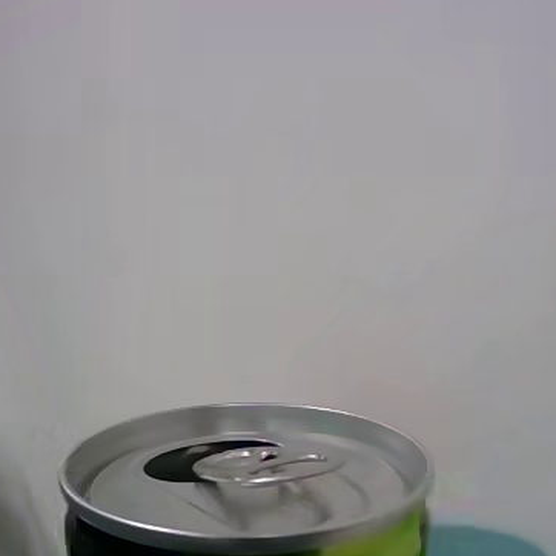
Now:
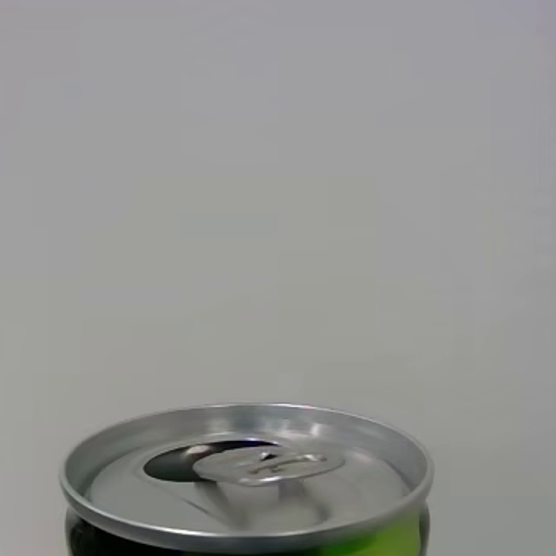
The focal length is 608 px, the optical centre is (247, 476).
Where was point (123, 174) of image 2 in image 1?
[371, 246]
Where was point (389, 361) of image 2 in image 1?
[483, 329]
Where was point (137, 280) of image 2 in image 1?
[373, 294]
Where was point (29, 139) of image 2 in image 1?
[329, 229]
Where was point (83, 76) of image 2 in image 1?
[358, 204]
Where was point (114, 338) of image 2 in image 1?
[359, 323]
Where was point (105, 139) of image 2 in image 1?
[365, 231]
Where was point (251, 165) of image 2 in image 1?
[428, 244]
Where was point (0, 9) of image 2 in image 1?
[323, 176]
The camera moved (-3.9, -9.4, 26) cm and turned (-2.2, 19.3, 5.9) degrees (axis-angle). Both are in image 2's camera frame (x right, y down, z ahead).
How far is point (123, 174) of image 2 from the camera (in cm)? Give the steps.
Match in image 1: (371, 246)
Lens distortion: small
Without the rotation = (371, 246) rotated by (2.2, -19.3, -5.9) degrees = (139, 219)
Shift in y = 219 - 174 = 45 px
Pixels from centre = 219 - 476 = -257 px
Depth = (focal length · move down - pixels from centre · move ahead) / shift = (608 · (-9.4) - (-257) · 26) / 45 = (-5715.2 - (-6682)) / 45 = 966.8 / 45 = 21.5 cm
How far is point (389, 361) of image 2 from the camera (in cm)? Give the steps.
Match in image 1: (483, 329)
Lens distortion: small
Without the rotation = (483, 329) rotated by (2.2, -19.3, -5.9) degrees = (253, 302)
Shift in x = 253 - 389 = -136 px
Pixels from centre = 253 - 247 = 6 px
Depth = (focal length · move right - pixels from centre · move ahead) / shift = (608 · (-3.9) - 6 · 26) / (-136) = (-2371.2 - 156) / (-136) = -2527.2 / (-136) = 18.6 cm
